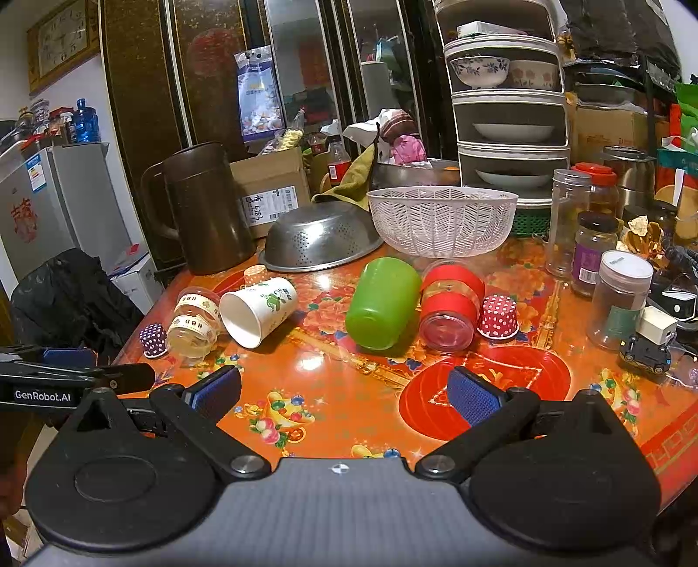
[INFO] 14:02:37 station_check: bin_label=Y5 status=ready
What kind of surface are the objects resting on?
A table with a shiny orange patterned cover
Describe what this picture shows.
A black two-fingered gripper reaches toward a cluttered table with cups, jars, bowls and baskets on it.
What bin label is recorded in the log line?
Y5
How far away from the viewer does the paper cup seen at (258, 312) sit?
around 34.1 centimetres
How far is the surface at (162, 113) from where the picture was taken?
around 95.7 centimetres
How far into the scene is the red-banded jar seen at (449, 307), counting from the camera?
around 28.4 centimetres
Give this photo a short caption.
Robot gripper at a cluttered table
